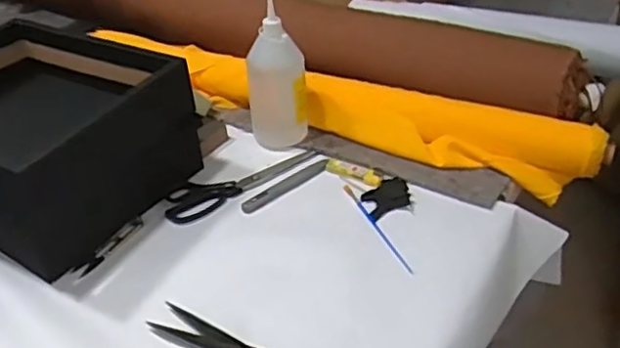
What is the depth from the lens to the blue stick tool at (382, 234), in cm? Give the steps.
Opposite edges: (344, 185), (412, 274)
True size across the line of sight ~ 13.1 cm
Size in pixels = sqrt((412 - 344)**2 + (274 - 185)**2) = 112 px
Focal length ~ 640 px
Distance from the camera = focal length * true size / size in pixels = 640 * 13.1 / 112 = 74.9 cm
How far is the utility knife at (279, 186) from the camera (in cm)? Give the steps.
Opposite edges: (242, 210), (328, 161)
True size across the line of sight ~ 12.6 cm
Size in pixels = sqrt((328 - 242)**2 + (210 - 161)**2) = 99 px
Distance from the camera = focal length * true size / size in pixels = 640 * 12.6 / 99 = 81.5 cm
